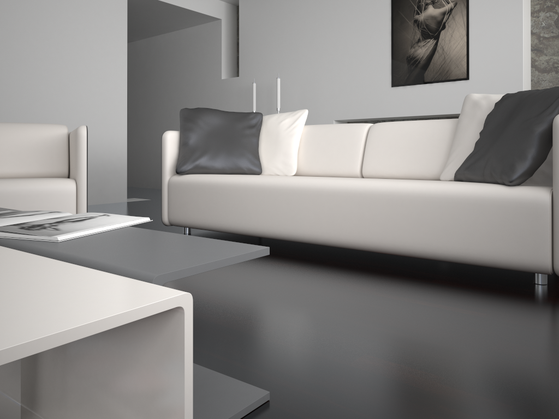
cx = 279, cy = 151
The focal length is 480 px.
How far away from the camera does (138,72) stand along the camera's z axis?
738cm

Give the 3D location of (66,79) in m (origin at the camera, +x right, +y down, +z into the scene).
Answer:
(-2.05, -0.69, 4.62)

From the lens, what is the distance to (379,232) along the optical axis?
7.08ft

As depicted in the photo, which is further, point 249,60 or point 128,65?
point 128,65

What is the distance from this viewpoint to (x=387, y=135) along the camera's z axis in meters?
2.81

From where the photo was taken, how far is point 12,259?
0.88 metres

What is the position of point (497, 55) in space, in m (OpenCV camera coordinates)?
(1.87, -0.83, 4.12)

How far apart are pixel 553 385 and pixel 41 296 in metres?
1.05

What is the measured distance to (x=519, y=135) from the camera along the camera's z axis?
1.97 metres

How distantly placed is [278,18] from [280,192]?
363 cm

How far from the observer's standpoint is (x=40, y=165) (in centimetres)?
288

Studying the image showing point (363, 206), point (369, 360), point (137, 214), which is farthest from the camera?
point (137, 214)

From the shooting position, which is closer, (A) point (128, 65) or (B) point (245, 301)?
(B) point (245, 301)

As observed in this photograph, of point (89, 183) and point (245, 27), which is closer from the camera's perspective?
point (89, 183)

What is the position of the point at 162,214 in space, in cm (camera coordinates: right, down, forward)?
(-74, 40, 304)

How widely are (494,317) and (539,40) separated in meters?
3.45

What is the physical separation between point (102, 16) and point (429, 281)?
430 cm

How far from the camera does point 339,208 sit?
2278 mm

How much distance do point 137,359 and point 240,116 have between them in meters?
2.55

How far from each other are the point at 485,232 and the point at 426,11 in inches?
124

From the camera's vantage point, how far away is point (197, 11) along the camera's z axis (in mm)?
5915

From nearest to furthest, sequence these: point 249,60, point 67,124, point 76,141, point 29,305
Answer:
point 29,305 → point 76,141 → point 67,124 → point 249,60

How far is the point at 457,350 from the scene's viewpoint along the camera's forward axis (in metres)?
1.24
